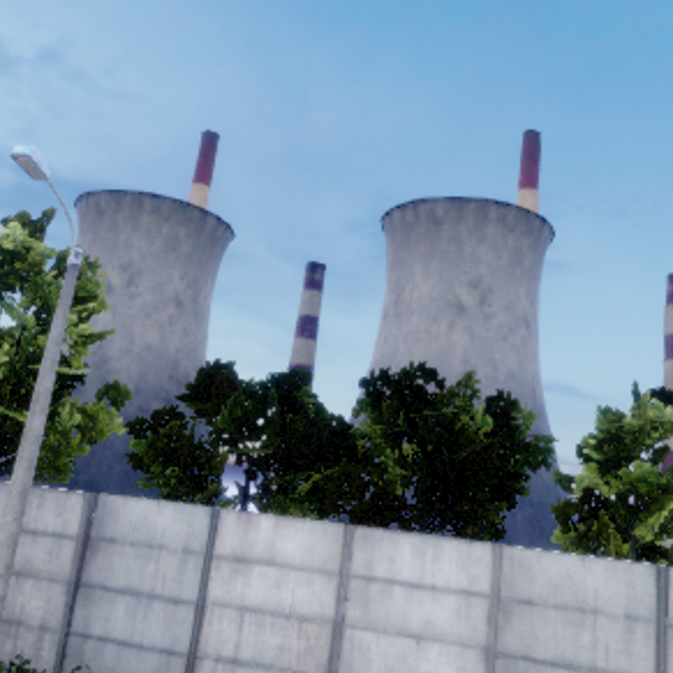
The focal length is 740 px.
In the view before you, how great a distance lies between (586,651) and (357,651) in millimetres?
4195

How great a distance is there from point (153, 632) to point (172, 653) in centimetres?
58

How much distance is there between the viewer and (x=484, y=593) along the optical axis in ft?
46.1

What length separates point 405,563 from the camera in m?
14.6

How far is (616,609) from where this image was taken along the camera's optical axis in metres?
13.3

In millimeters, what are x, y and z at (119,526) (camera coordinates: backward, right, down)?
(-16389, -4589, 4016)

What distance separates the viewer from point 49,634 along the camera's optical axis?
53.1 ft

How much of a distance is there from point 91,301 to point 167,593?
8533 mm

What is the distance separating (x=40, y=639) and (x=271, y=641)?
507 cm

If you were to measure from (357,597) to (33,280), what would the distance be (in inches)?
476

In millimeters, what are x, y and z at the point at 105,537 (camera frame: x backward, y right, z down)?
(-16412, -4882, 4260)

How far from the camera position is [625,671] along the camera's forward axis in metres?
13.0

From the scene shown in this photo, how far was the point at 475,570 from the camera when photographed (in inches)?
558

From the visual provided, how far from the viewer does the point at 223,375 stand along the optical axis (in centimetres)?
1958

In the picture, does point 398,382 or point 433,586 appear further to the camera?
point 398,382

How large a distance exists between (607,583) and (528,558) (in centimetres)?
142

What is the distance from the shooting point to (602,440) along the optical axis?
18168mm

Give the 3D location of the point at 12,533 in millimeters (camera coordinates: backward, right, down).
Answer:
(-15602, -6480, 3930)

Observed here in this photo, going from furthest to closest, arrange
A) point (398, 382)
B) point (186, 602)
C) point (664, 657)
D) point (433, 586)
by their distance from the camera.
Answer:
point (398, 382)
point (186, 602)
point (433, 586)
point (664, 657)

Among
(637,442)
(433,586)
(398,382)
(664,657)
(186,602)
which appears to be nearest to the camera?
(664,657)

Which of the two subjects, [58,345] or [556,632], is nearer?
[556,632]

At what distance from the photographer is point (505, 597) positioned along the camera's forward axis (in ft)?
45.3
